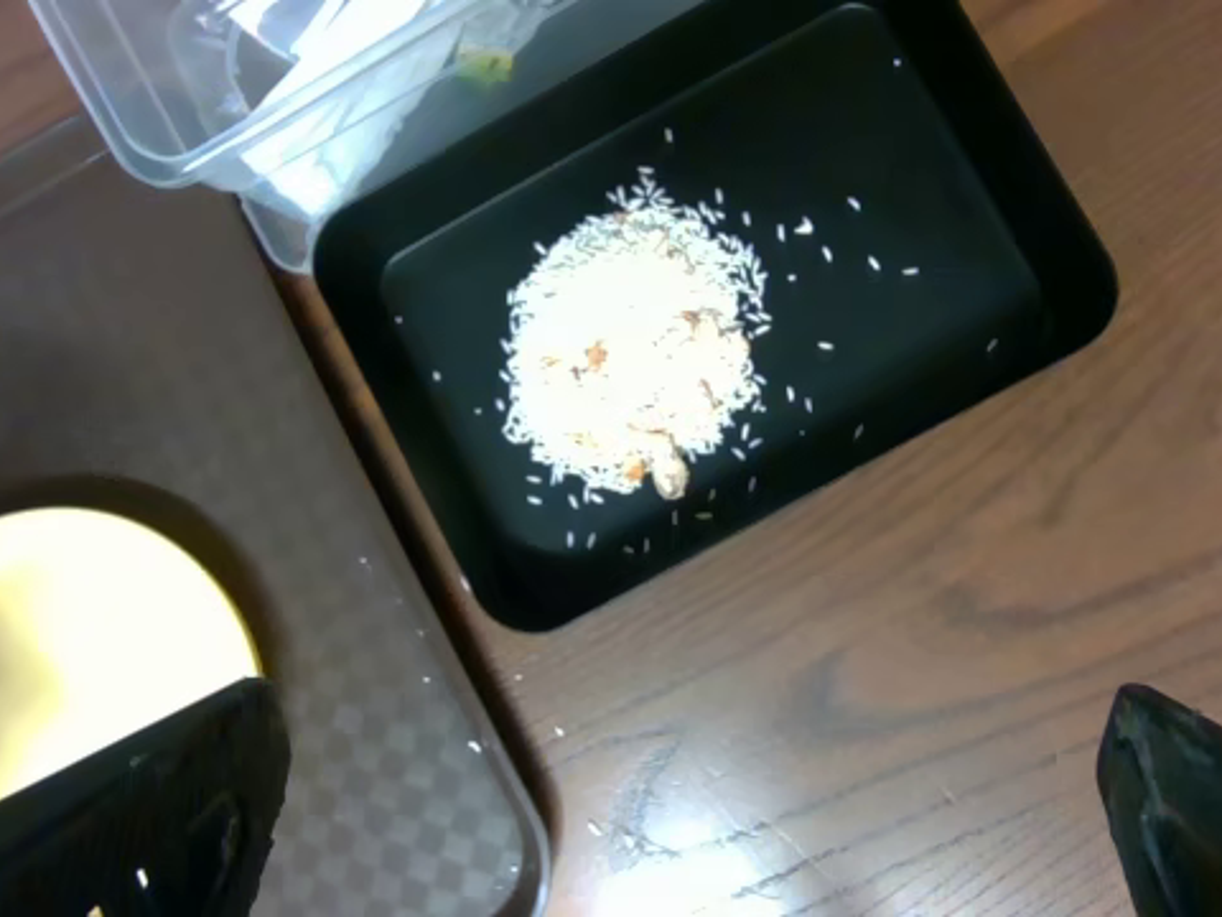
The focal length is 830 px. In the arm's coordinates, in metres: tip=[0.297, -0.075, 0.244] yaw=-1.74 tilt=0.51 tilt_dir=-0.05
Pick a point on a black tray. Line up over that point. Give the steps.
Black tray: pixel (828, 100)
Where the gripper would land: (725, 584)
Gap right in the picture ≈ 0.044 m
Gap up in the picture ≈ 0.205 m
Picture right, in the arm's axes = (cos(yaw), sin(yaw)) = (cos(-1.74), sin(-1.74)) = (-0.168, -0.986)
Picture up, in the arm's axes = (-sin(yaw), cos(yaw)) = (0.986, -0.168)
Move = gap right × picture right + gap up × picture up = 0.044 × (-0.168, -0.986) + 0.205 × (0.986, -0.168) = (0.195, -0.078) m
Target = tip + move = (0.297, -0.075) + (0.195, -0.078) = (0.492, -0.153) m
Distance to move = √(0.195² + (-0.078)²) = 0.210 m
Lined up already (within 0.02 m)? 0.210 ≥ 0.02, so no
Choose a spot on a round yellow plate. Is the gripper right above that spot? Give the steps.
Round yellow plate: pixel (59, 627)
Where the gripper would land: (725, 584)
Gap right in the picture ≈ -0.296 m
Gap up in the picture ≈ -0.022 m
Picture right, in the arm's axes = (cos(yaw), sin(yaw)) = (cos(-1.74), sin(-1.74)) = (-0.168, -0.986)
Picture up, in the arm's axes = (-sin(yaw), cos(yaw)) = (0.986, -0.168)
Move = gap right × picture right + gap up × picture up = -0.296 × (-0.168, -0.986) + (-0.022) × (0.986, -0.168) = (0.028, 0.296) m
Target = tip + move = (0.297, -0.075) + (0.028, 0.296) = (0.325, 0.221) m
Distance to move = √(0.028² + 0.296²) = 0.297 m
Lined up (within 0.02 m)? 0.297 ≥ 0.02, so no
